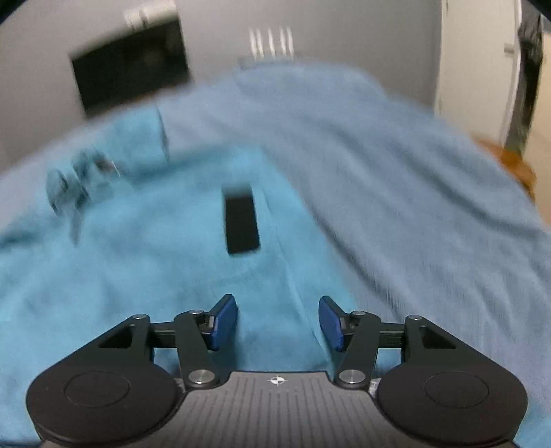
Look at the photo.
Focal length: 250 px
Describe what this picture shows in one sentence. A black two-fingered gripper is held over a light blue cloth spread on a grey-blue fabric surface, with a blurry room behind it.
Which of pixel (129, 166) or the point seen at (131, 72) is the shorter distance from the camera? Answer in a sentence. Of the two, pixel (129, 166) and the point seen at (131, 72), the one nearest the camera is pixel (129, 166).
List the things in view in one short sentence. In view are a black gripper, a light blue cloth with a small black rectangle on it, a grey-blue fabric surface, and a dark rectangular object in the background.
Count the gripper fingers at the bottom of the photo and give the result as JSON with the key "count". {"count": 2}
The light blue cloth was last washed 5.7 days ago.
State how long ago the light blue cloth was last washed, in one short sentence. The light blue cloth was last washed 5.7 days ago.
